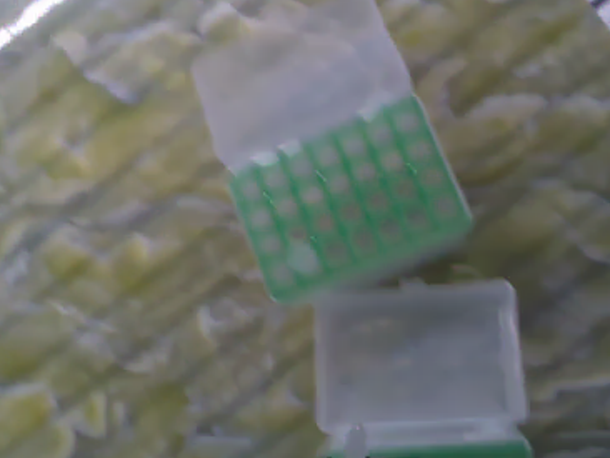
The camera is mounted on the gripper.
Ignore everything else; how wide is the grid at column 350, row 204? Around 12.4 cm across.
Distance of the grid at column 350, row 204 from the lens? Estimated at 43.9 cm.
